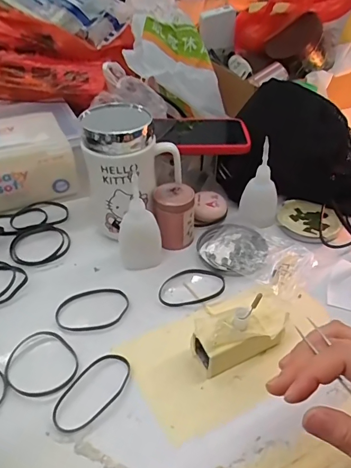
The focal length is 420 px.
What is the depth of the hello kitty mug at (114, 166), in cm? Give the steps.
Endpoints: (116, 102), (116, 239)
Actual size ≈ 15.2 cm
Size in the image = 239 - 102 = 137 px
Distance = focal length · actual size / size in the image = 420 · 15.2 / 137 = 46.6 cm
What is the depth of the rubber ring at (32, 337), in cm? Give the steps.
Endpoints: (4, 366), (78, 366)
Actual size ≈ 6.3 cm
Size in the image = 78 - 4 = 74 px
Distance = focal length · actual size / size in the image = 420 · 6.3 / 74 = 35.8 cm
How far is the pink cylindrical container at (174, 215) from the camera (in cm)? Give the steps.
Endpoints: (174, 182), (174, 250)
Actual size ≈ 7.7 cm
Size in the image = 250 - 182 = 68 px
Distance = focal length · actual size / size in the image = 420 · 7.7 / 68 = 47.6 cm
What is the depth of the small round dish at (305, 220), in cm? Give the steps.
Endpoints: (277, 214), (340, 230)
Actual size ≈ 8.3 cm
Size in the image = √((340 - 277)² + (230 - 214)²) = 65 px
Distance = focal length · actual size / size in the image = 420 · 8.3 / 65 = 53.6 cm
